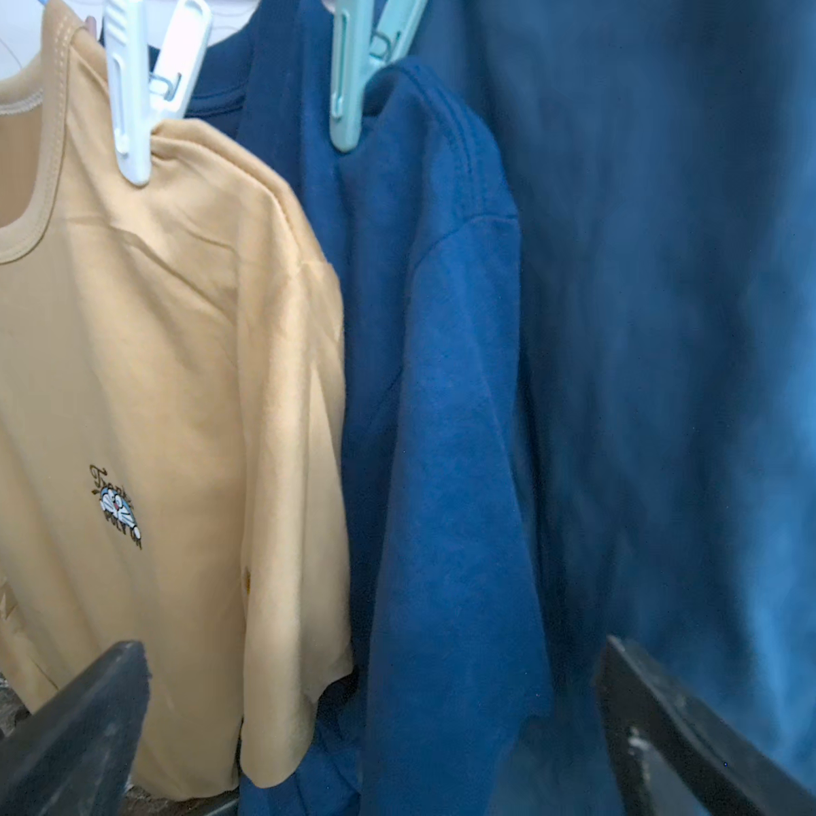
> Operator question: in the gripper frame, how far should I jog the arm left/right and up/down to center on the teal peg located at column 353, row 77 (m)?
Left by 0.007m; up by 0.115m.
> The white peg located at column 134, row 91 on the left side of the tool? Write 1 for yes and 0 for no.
1
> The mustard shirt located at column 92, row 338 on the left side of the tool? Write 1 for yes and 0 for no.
1
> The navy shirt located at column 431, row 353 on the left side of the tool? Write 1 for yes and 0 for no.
0
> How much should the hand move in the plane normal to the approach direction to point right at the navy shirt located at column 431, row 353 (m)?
Right by 0.018m; up by 0.037m.
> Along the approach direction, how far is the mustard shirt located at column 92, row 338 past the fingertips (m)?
Approx. 0.144m.
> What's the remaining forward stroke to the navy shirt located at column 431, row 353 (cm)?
Approx. 7.4cm.
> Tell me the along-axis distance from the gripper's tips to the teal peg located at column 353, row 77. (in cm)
Approx. 14.9cm.
